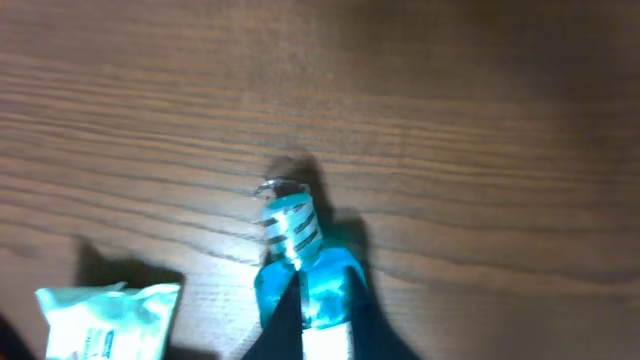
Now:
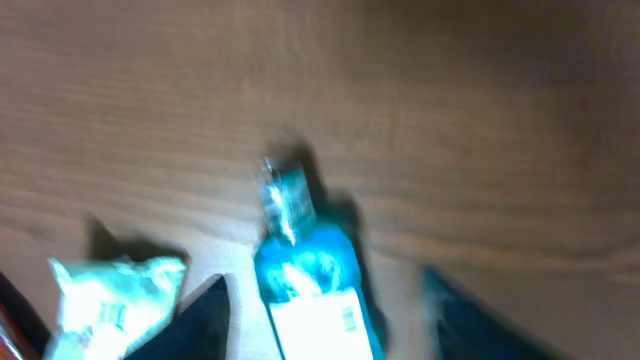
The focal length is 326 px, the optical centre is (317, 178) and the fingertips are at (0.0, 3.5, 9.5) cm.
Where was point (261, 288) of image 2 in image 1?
[262, 313]
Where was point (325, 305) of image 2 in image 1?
[332, 336]
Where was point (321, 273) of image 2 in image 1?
[328, 300]
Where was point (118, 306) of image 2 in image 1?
[105, 331]
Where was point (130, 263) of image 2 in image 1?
[120, 283]
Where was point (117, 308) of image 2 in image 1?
[104, 333]
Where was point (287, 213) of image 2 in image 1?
[291, 234]
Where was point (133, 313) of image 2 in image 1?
[121, 339]
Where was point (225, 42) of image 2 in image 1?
[223, 48]
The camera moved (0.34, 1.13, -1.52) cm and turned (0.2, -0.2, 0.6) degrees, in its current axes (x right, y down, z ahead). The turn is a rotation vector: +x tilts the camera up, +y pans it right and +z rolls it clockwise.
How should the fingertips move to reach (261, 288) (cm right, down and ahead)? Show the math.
Match in image 1: (262, 313)
Lens distortion: small
Corrected for the turn = (262, 313) rotated by (-0.2, 0.2, -0.6) degrees = (265, 315)
Shift in y = 315 - 288 = 27 px
Pixels from centre = 315 - 178 = 137 px
Depth = (focal length * move down - pixels from centre * move ahead) / shift = (326 * 1.13 - 137 * (-1.52)) / 27 = (368.38 - (-208.24)) / 27 = 576.62 / 27 = 21.4 cm
Right of the camera = (x - centre x) * depth / focal length = (261 - 317) * 21.4 / 326 = -3.7 cm
Down from the camera = (y - centre y) * depth / focal length = (288 - 178) * 21.4 / 326 = 7.2 cm
Offset = (right, down, depth) - fingertips = (-3.7, 7.2, 21.4) - (0.0, 3.5, 9.5) = (-3.7, 3.7, 11.9) cm
Between the fingers? no
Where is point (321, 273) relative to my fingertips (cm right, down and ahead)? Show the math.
Match in image 1: (328, 300)
Lens distortion: small
Corrected for the turn = (328, 300) rotated by (-0.2, 0.2, -0.6) degrees = (330, 301)
Shift in y = 301 - 273 = 28 px
Pixels from centre = 301 - 178 = 123 px
Depth = (focal length * move down - pixels from centre * move ahead) / shift = (326 * 1.13 - 123 * (-1.52)) / 28 = (368.38 - (-186.96)) / 28 = 555.34 / 28 = 19.8 cm
Right of the camera = (x - centre x) * depth / focal length = (321 - 317) * 19.8 / 326 = 0.2 cm
Down from the camera = (y - centre y) * depth / focal length = (273 - 178) * 19.8 / 326 = 5.8 cm
Offset = (right, down, depth) - fingertips = (0.2, 5.8, 19.8) - (0.0, 3.5, 9.5) = (0.2, 2.3, 10.3) cm
Between the fingers? no
